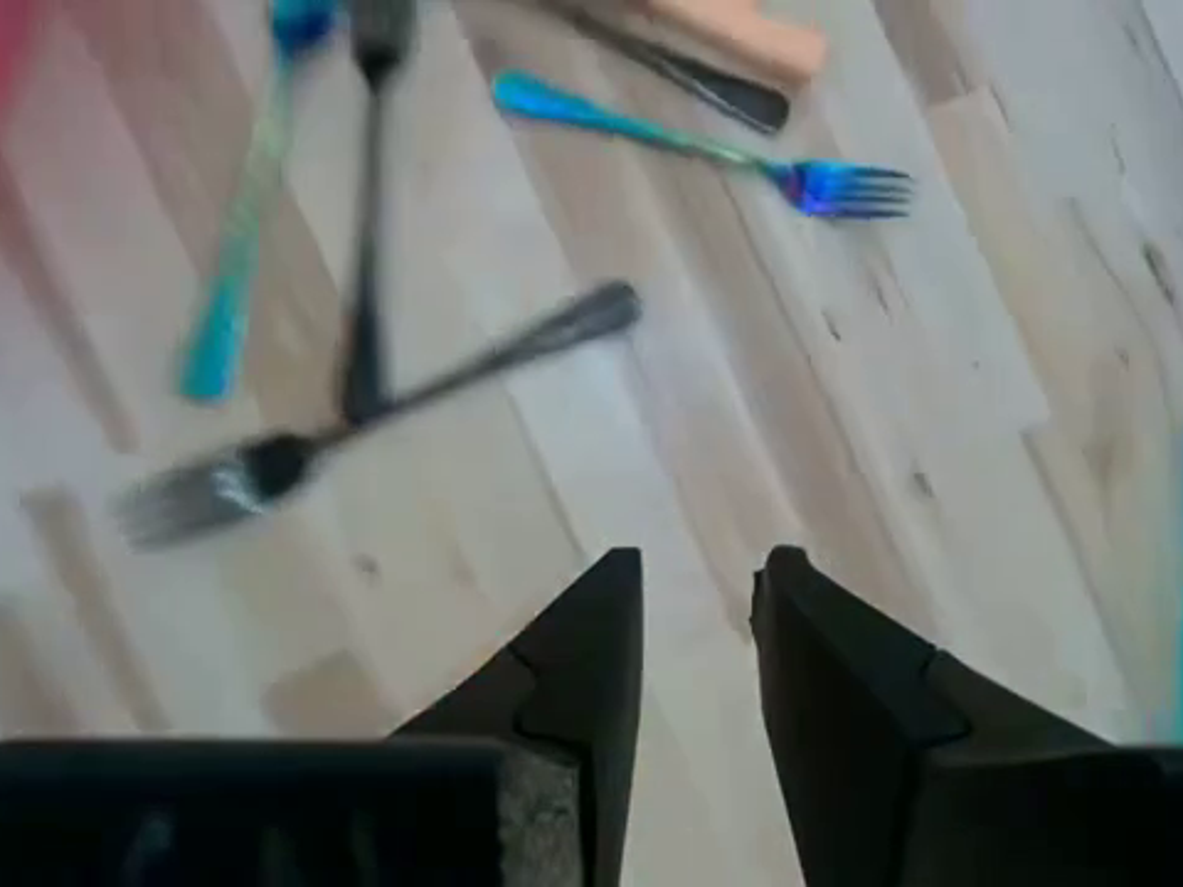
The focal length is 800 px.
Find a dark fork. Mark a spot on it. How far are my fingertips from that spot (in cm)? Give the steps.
Where the fingertips would meet: pixel (697, 583), depth ≈ 10.9 cm
Dark fork: pixel (227, 489), depth ≈ 29.8 cm
Forward = object depth − fingertip depth = 29.8 − 10.9 = 18.9 cm
Right of the fingertips ≈ -15.8 cm
Down from the fingertips ≈ -0.3 cm
Straight-line distance = √(forward² + right² + down²) = √(18.9² + (-15.8)² + (-0.3)²) = 24.6 cm
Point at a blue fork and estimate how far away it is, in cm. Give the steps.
Position in the image: (836, 188)
Edge pixels: (494, 97), (906, 207)
Size in pixels = √((906 − 494)² + (207 − 97)²) = 426 px
True size ≈ 18.5 cm
Depth = focal length × true size / size in pixels = 800 × 18.5 / 426 = 34.7 cm
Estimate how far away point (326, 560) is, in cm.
30.4
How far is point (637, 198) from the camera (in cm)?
33.3
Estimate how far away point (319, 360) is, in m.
0.31
